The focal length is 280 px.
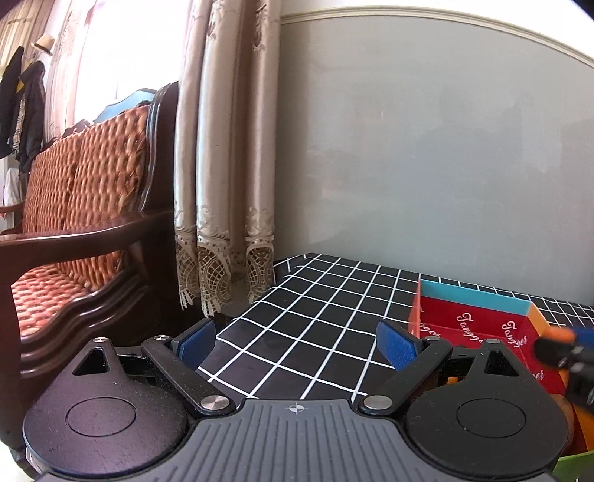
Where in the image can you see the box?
[471,297]

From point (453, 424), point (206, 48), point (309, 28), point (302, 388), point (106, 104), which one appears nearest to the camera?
point (453, 424)

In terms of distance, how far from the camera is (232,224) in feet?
1.79

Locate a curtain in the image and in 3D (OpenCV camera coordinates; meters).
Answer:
(226, 167), at (-0.132, -0.168, 0.494)

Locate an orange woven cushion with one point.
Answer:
(74, 222)

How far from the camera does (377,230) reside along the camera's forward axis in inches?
21.16

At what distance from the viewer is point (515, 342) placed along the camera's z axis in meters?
0.27

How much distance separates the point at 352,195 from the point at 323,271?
17.7cm

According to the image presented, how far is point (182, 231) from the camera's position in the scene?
51.3 centimetres

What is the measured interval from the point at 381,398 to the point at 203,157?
0.49m

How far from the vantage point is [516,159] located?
37.8 cm

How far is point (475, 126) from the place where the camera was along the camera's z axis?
39.9 centimetres

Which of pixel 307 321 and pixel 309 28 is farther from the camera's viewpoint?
pixel 309 28

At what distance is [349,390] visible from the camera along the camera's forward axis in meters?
0.22

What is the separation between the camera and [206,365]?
240 millimetres

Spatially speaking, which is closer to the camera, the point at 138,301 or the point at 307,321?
the point at 307,321

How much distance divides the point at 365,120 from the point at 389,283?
1.036ft

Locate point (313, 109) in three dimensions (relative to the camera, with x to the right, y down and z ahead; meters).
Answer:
(0.035, -0.306, 0.521)

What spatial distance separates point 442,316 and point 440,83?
426mm

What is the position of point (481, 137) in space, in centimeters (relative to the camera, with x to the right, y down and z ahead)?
(34.7, -22.2, 39.9)
